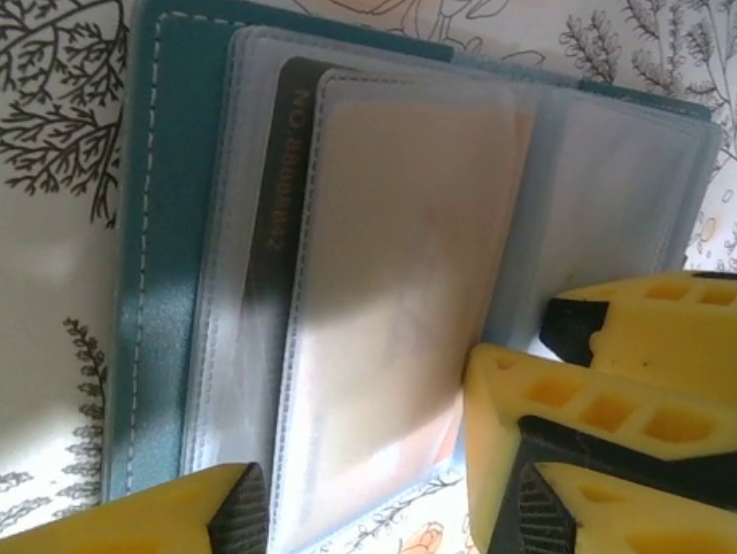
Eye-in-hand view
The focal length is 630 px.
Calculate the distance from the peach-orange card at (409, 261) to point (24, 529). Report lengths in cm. 7.9
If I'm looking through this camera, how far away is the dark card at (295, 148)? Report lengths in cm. 9.4
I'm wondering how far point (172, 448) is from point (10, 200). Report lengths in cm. 4.7
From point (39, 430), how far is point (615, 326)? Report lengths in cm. 12.3
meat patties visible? nope
